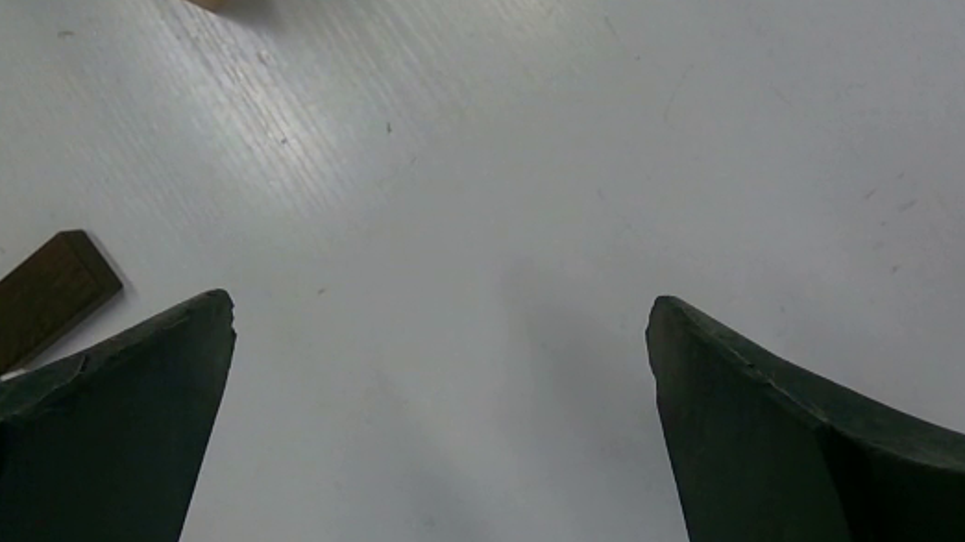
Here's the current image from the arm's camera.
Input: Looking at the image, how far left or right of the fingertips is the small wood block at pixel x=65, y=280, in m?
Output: 0.150 left
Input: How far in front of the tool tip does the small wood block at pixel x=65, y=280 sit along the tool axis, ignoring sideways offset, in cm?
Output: 7.9
